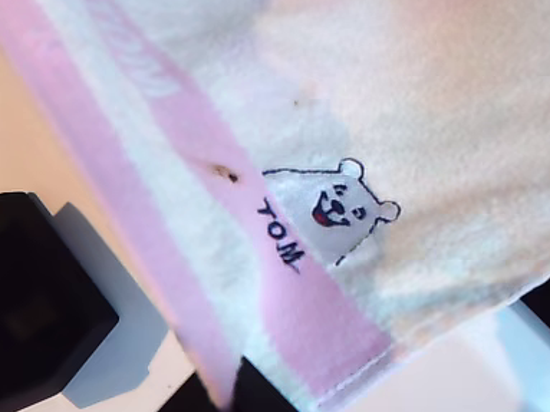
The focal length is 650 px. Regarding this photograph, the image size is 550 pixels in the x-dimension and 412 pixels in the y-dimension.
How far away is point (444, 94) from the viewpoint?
0.202 metres

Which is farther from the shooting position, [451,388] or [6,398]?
[6,398]

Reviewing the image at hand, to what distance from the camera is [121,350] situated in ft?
0.950

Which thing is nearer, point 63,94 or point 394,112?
point 63,94

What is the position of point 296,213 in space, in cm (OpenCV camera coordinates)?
(0.6, 0.2, 18.6)

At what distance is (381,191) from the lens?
7.70 inches

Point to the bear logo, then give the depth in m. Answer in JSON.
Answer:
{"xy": [333, 204], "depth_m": 0.191}

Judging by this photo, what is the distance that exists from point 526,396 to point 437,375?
1.08 inches

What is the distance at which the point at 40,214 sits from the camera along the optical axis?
11.59 inches

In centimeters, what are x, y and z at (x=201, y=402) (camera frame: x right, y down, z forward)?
(-1.2, 3.2, 10.5)

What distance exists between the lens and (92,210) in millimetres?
291

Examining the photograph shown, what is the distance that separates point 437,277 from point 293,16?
0.096 metres

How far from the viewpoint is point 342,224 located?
18.8 centimetres

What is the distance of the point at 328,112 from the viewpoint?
20.7cm

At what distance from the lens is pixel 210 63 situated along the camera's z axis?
0.690ft

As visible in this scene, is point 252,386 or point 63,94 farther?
point 63,94

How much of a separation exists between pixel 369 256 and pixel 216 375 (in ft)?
0.260

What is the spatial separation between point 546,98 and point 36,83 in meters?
0.141
